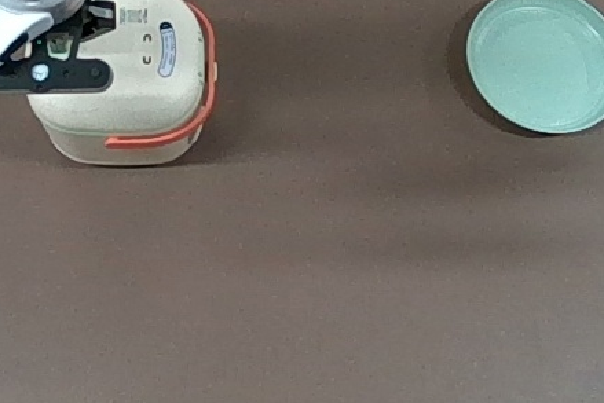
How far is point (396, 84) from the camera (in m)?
1.148
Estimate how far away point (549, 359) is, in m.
1.021
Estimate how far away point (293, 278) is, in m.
1.063
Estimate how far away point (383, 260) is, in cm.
106.7
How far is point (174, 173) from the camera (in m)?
1.110
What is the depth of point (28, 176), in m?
1.117
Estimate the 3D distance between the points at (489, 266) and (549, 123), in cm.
19.8
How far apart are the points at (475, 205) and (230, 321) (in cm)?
32.5
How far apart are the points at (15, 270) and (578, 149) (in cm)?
70.1
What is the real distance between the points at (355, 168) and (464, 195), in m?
0.131
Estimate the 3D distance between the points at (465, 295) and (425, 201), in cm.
11.7
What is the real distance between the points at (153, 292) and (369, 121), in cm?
34.1
